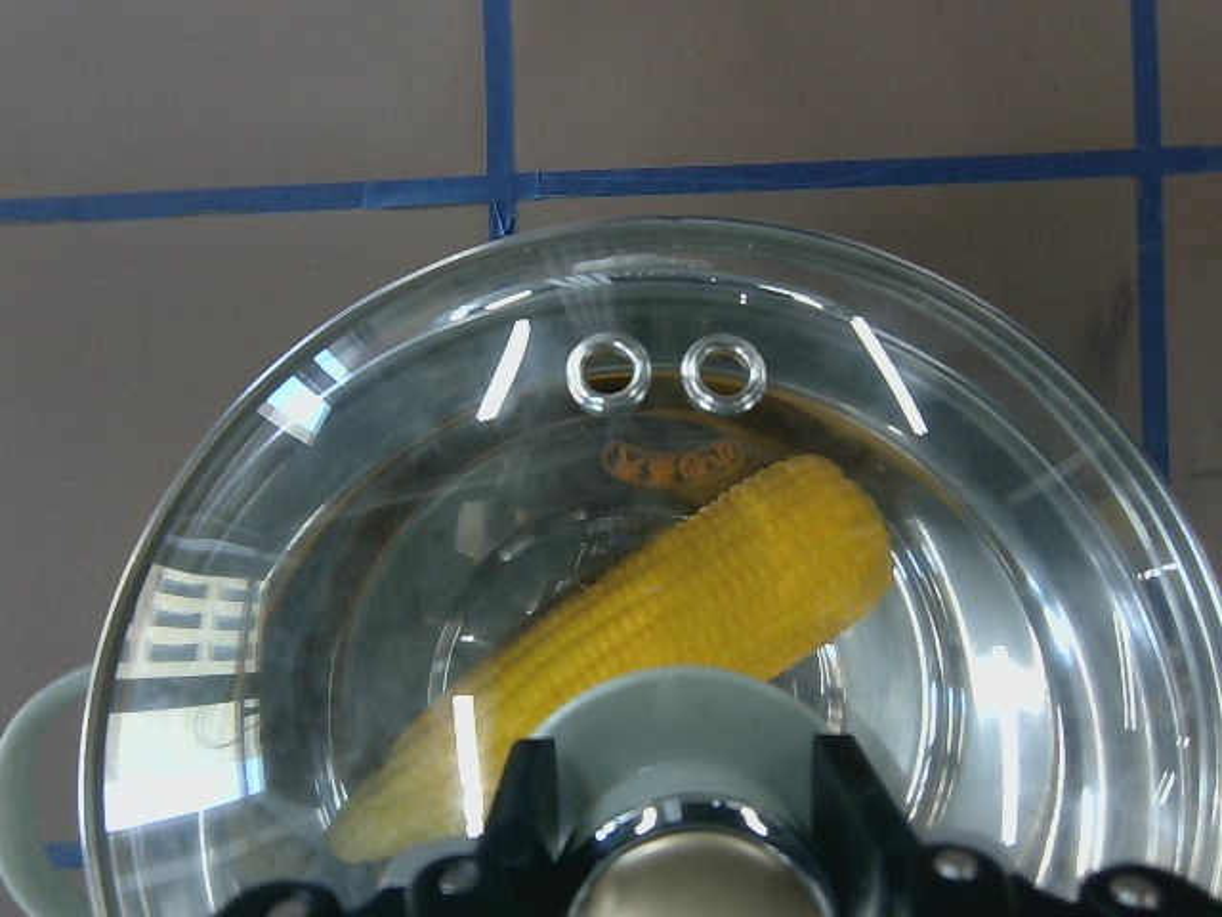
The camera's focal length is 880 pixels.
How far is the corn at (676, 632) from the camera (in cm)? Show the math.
Actual size ~ 16.3 cm
Edge pixels: (339, 855), (872, 504)
Size in pixels = sqrt((872 - 339)**2 + (855 - 504)**2) = 638 px
Depth = focal length * actual size / size in pixels = 880 * 16.3 / 638 = 22.5 cm
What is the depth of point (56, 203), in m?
0.321
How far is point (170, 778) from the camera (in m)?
0.186
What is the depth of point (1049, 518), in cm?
18.9
